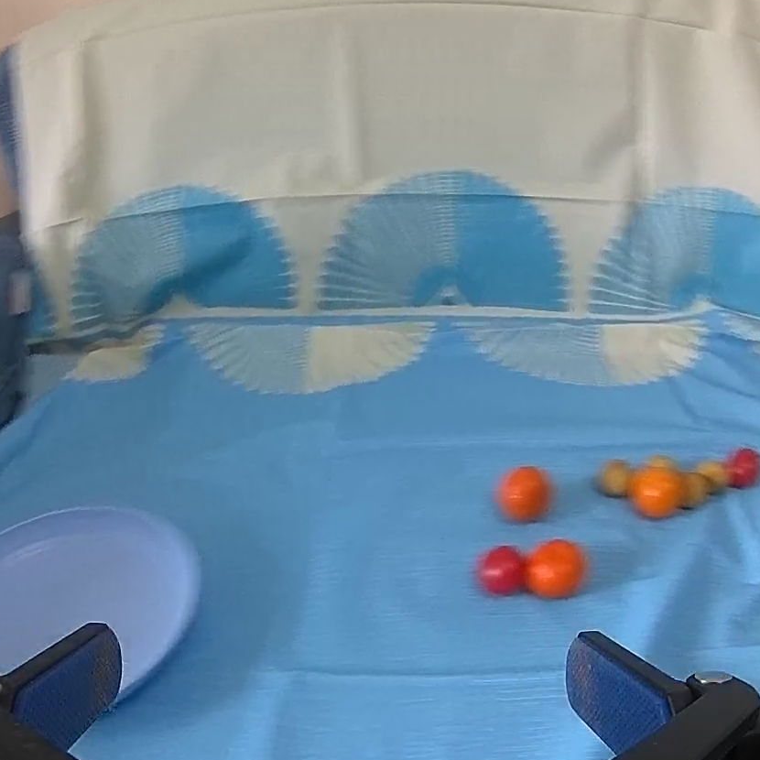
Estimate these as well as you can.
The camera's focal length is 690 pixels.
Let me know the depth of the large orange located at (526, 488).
45.3 cm
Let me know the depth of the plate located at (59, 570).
45.0 cm
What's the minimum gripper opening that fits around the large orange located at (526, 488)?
3.9 cm
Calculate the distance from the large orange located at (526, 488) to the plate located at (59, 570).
32.9 cm
